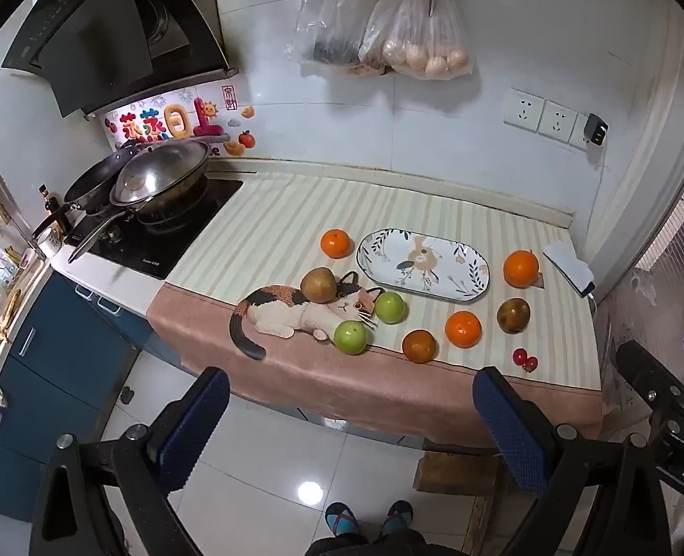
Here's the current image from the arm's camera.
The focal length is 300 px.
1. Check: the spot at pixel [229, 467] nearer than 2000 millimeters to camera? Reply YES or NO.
YES
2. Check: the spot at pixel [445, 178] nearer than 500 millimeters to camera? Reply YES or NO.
NO
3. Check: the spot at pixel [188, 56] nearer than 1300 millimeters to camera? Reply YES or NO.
YES
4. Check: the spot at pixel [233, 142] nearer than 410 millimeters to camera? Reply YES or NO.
NO
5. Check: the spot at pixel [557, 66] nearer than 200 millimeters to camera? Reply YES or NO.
NO
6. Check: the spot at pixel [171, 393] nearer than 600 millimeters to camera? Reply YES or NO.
NO
